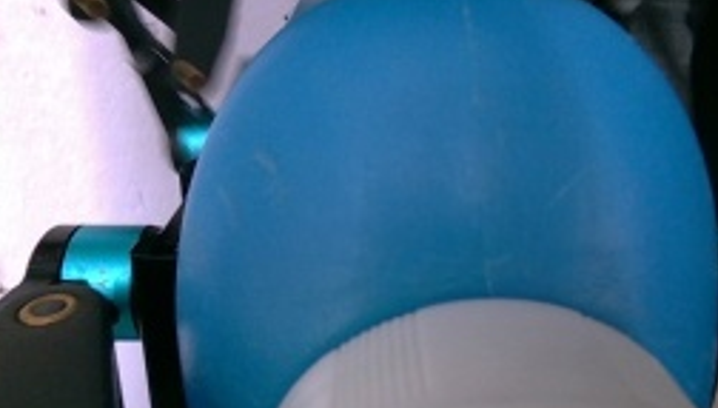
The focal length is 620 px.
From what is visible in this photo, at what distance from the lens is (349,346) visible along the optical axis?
0.227 ft

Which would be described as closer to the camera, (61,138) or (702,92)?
(61,138)

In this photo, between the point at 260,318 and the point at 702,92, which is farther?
the point at 702,92

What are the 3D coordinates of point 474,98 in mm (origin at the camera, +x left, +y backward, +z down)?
(-14, -75, -13)

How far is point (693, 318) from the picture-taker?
0.263 feet

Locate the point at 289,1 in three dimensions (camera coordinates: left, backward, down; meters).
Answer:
(0.029, -0.255, -0.085)

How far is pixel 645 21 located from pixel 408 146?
0.366m

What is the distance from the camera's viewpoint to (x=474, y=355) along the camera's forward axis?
61 mm

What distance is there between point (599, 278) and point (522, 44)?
30 mm

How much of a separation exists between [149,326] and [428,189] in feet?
0.162

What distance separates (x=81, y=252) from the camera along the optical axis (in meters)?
0.095

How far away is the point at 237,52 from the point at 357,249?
20.6 cm

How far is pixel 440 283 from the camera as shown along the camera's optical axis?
0.073 metres

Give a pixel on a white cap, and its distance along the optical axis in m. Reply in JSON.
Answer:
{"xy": [488, 403], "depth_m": 0.055}

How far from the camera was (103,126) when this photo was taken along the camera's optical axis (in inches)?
10.66

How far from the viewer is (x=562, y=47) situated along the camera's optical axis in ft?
0.255

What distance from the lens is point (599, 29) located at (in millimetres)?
80
